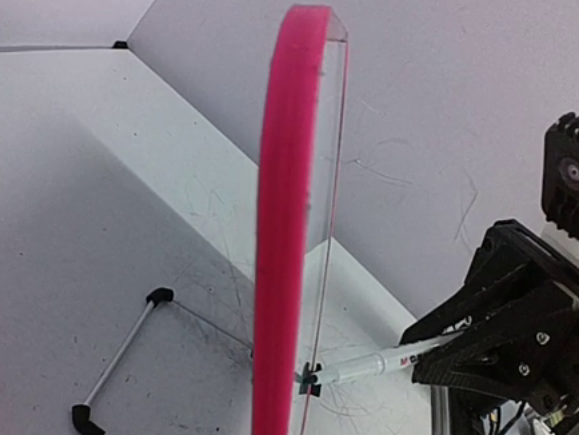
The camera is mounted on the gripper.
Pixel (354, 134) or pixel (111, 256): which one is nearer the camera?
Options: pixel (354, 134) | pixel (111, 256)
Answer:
pixel (111, 256)
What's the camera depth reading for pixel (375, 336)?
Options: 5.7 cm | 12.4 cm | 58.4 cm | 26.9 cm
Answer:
58.4 cm
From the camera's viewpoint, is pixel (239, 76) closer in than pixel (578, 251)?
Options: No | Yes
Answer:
No
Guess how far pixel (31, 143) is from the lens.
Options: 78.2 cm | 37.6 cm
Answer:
37.6 cm
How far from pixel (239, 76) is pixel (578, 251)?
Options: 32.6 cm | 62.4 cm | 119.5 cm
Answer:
62.4 cm
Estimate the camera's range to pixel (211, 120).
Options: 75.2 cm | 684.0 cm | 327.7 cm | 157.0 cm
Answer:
75.2 cm
